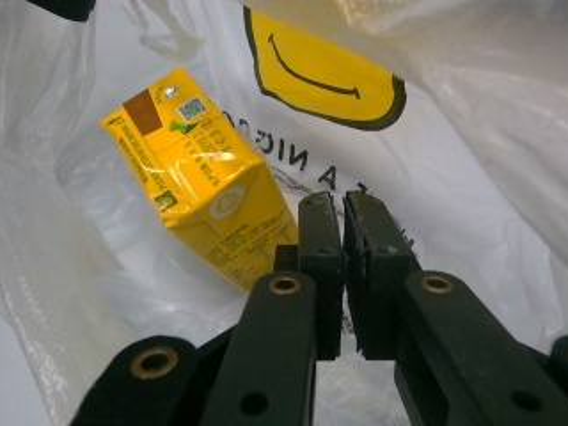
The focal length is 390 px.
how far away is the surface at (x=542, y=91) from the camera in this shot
about 0.170 m
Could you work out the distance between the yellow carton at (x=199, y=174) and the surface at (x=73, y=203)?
about 0.195 m
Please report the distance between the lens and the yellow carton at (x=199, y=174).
about 0.134 m
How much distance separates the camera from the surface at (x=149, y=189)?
about 0.136 m
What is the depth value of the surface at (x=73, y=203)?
about 0.287 m
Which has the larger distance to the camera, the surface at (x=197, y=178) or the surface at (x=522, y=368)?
the surface at (x=197, y=178)
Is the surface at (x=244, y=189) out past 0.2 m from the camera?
no
